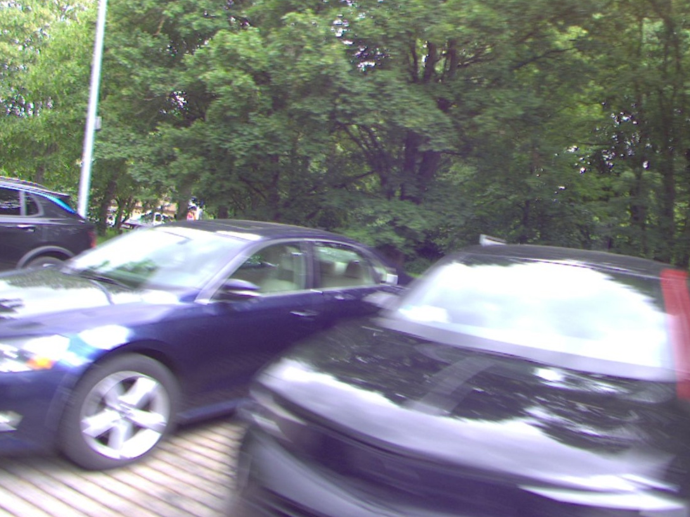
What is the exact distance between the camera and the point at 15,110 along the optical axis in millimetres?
44298

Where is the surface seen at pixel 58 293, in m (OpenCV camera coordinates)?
(-1.68, 0.20, 3.87)

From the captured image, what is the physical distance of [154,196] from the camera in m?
18.0

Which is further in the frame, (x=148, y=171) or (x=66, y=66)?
(x=66, y=66)

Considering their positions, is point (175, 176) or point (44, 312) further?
point (175, 176)

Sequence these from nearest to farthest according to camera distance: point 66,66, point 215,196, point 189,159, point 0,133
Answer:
1. point 189,159
2. point 215,196
3. point 66,66
4. point 0,133

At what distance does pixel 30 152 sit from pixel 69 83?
1526cm

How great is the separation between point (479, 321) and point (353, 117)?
9.82 metres

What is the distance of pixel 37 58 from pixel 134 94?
17.9 meters

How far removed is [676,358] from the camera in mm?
2507

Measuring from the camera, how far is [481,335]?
4060mm

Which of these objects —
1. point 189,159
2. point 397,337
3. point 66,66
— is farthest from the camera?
point 66,66

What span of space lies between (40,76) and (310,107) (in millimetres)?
25049

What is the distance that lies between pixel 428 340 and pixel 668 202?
17621mm

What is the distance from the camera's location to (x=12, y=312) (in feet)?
11.9

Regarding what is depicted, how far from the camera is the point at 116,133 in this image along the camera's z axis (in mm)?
18970

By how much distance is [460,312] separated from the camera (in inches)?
155

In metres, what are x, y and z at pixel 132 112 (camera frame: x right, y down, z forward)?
(-6.29, -4.21, 19.40)

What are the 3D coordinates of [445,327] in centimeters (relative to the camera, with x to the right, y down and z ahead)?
(49, 32, 298)

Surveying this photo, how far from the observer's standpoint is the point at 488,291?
4111 mm

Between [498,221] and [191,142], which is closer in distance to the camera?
[191,142]

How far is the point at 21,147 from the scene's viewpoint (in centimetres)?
4398

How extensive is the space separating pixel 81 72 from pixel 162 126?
12.7 metres
